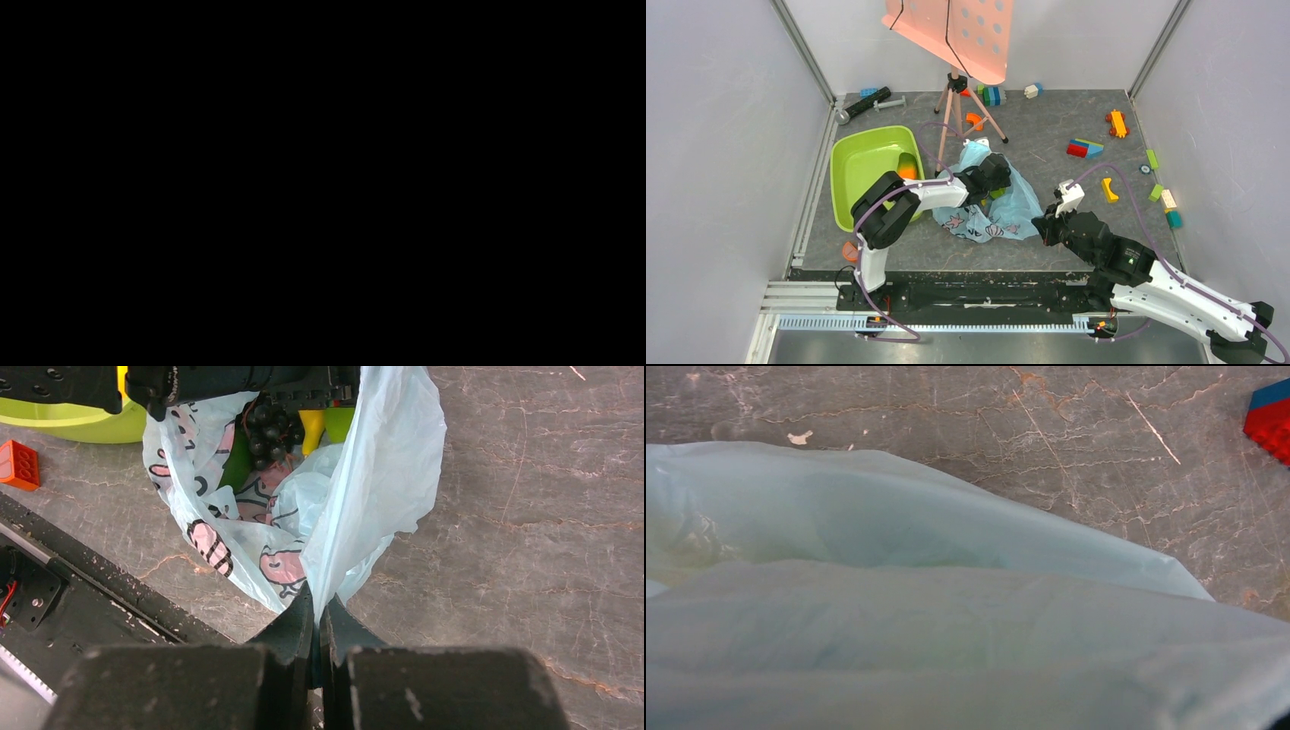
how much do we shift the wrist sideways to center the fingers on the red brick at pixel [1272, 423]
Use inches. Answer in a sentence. Relative to the jaws, the side-to-side position of the red brick at pixel [1272, 423] is 9.4 inches to the right.
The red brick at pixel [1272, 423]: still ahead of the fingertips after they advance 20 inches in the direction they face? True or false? false
